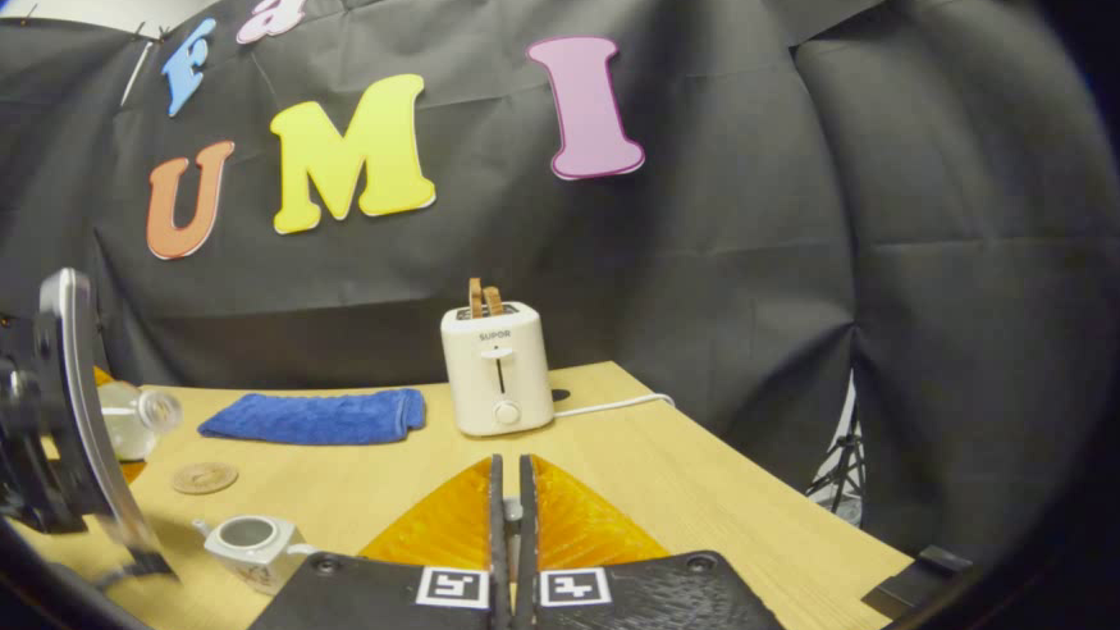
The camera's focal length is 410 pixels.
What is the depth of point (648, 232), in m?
0.66
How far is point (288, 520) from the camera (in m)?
0.28
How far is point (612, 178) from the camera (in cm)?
65.6
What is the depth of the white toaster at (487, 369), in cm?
50.6
